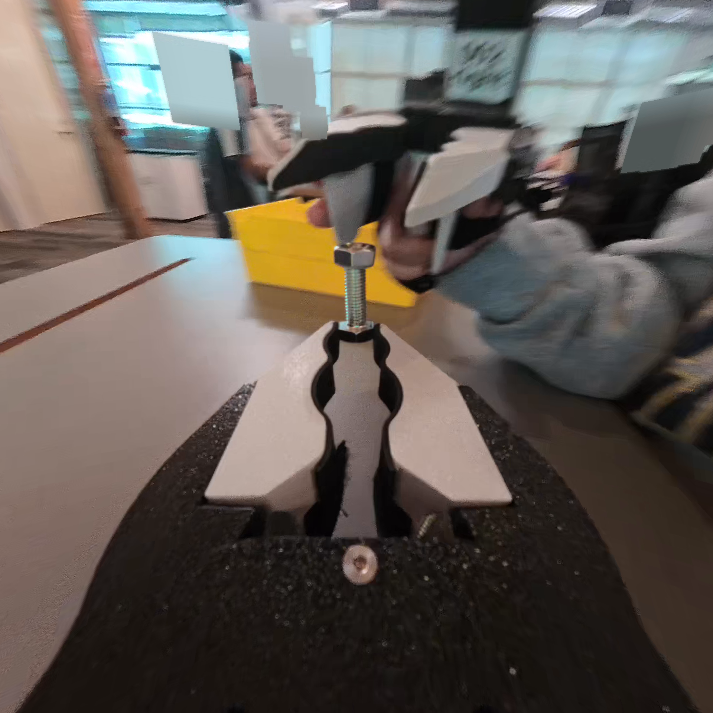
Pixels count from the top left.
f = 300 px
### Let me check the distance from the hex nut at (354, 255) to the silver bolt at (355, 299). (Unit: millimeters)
In the real scene, the hex nut at (354, 255) and the silver bolt at (355, 299) are separated by 20 mm, point to point.

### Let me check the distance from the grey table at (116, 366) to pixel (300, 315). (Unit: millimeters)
In the real scene, the grey table at (116, 366) and pixel (300, 315) are separated by 200 mm, point to point.

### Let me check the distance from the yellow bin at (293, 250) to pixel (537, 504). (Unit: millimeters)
In the real scene, the yellow bin at (293, 250) and pixel (537, 504) are separated by 421 mm, point to point.

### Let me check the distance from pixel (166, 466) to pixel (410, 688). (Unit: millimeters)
In the real scene, pixel (166, 466) and pixel (410, 688) are separated by 62 mm, point to point.

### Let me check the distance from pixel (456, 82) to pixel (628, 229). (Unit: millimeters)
In the real scene, pixel (456, 82) and pixel (628, 229) are separated by 2413 mm, point to point.

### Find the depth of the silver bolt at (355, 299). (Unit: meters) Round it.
The distance from the camera to the silver bolt at (355, 299) is 0.13 m.

